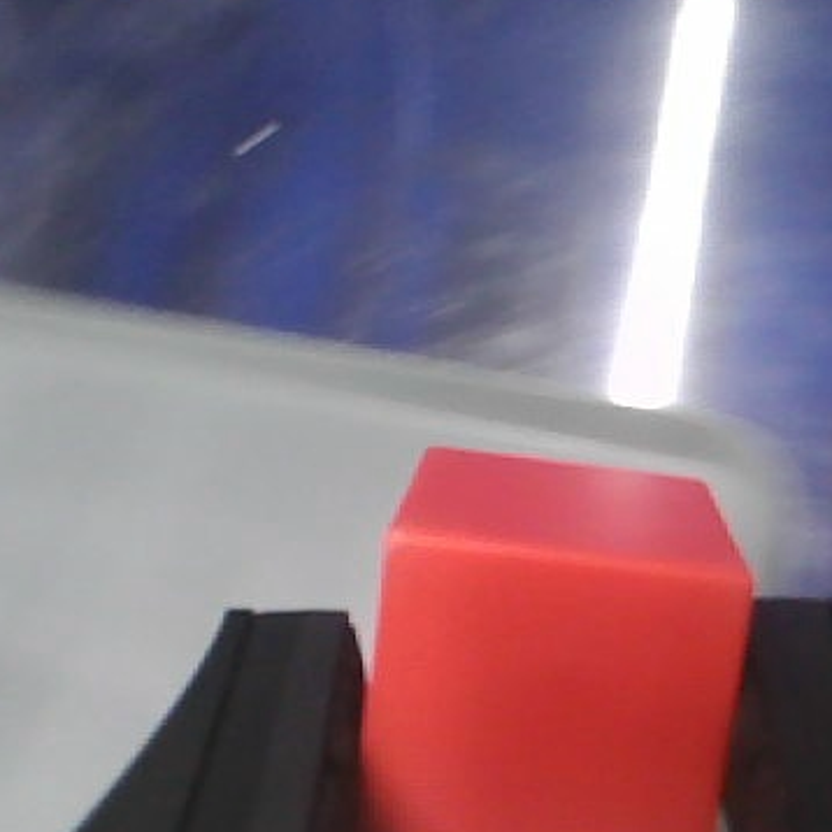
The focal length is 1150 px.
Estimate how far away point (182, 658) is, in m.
0.33
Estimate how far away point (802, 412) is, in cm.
35.2
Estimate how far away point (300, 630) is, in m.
0.10
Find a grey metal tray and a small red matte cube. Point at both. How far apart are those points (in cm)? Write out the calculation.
Grey metal tray: pixel (77, 458), depth ≈ 36.1 cm
Small red matte cube: pixel (563, 633), depth ≈ 9.7 cm
Offset across the image ≈ 14.7 cm
Depth offset = 36.1 - 9.7 = 26.4 cm
Straight-line distance = √(offset across the image² + depth offset²) = √(14.7² + 26.4²) = 30.2 cm
